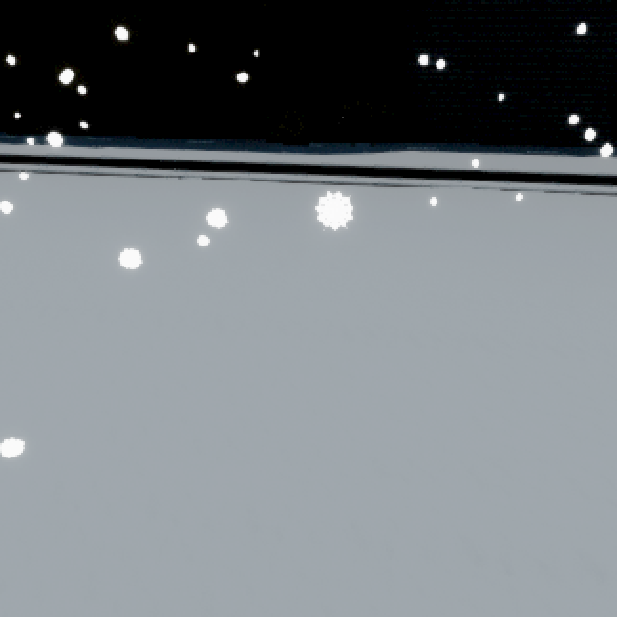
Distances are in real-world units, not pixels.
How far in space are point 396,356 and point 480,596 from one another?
8.96 feet

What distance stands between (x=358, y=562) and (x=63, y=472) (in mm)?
2099

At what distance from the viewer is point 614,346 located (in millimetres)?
5312

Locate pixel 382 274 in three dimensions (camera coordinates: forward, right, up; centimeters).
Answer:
(738, 91, 37)

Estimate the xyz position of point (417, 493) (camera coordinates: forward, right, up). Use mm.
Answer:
(3615, 678, -1153)

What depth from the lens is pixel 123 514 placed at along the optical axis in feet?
11.9

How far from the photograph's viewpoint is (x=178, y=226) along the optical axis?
31.6 ft

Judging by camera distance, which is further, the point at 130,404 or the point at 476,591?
the point at 130,404

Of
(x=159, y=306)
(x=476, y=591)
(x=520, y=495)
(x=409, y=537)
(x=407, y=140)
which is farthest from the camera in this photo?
(x=407, y=140)

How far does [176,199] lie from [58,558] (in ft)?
28.0

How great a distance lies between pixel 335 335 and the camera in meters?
5.86

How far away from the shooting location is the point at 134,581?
3.12 metres

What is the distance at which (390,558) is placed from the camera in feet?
10.3

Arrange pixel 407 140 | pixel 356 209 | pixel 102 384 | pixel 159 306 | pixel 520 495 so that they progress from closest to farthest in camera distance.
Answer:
pixel 520 495 < pixel 102 384 < pixel 159 306 < pixel 356 209 < pixel 407 140

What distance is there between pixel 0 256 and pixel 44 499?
5.52 meters

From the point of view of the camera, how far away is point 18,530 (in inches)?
141

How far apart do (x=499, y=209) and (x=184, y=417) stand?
7.15 metres

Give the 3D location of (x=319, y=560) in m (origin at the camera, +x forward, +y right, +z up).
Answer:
(3.15, 0.06, -1.37)

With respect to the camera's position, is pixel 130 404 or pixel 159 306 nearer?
pixel 130 404

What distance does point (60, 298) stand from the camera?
7.05 metres

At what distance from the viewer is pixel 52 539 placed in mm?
3479

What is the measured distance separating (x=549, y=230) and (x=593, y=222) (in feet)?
2.74

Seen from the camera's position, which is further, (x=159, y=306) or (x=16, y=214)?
(x=16, y=214)
